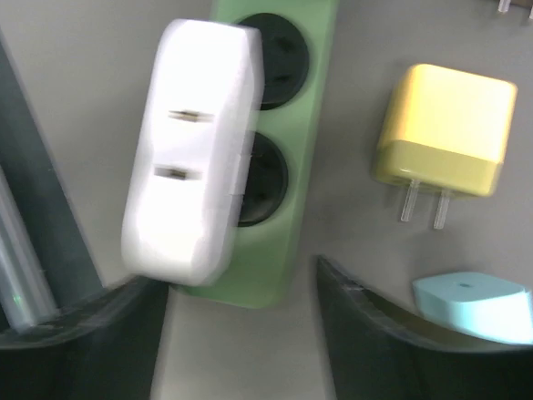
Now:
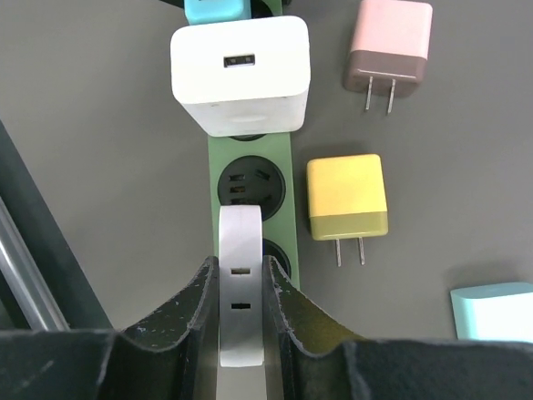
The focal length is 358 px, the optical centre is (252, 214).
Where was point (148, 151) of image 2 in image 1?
hidden
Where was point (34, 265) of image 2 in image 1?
[3, 186]
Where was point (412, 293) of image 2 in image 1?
[504, 276]
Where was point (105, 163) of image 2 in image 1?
[115, 57]
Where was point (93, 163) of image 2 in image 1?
[99, 55]
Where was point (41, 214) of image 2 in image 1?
[21, 121]
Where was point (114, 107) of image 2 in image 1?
out of view
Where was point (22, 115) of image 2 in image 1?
out of view
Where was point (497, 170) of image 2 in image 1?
out of view
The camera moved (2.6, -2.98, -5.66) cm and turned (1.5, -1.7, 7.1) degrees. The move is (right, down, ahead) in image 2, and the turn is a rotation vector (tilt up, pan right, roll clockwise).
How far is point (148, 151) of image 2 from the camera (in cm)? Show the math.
Same point in image 1: hidden, so can't triangulate
Estimated depth ≈ 23.0 cm
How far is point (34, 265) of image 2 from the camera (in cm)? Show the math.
Same point in image 1: (3, 186)
Lens distortion: small
With the camera's turn undone = (3, 186) rotated by (-1.5, 1.7, -7.1) degrees = (18, 226)
Disparity in y = 226 - 265 = -39 px
Pixels from centre = 226 - 214 = 12 px
Depth = (focal length * move down - pixels from centre * move ahead) / disparity = (358 * (-2.98) - 12 * (-5.66)) / (-39) = (-1066.84 - (-67.92)) / (-39) = -998.92 / (-39) = 25.6 cm
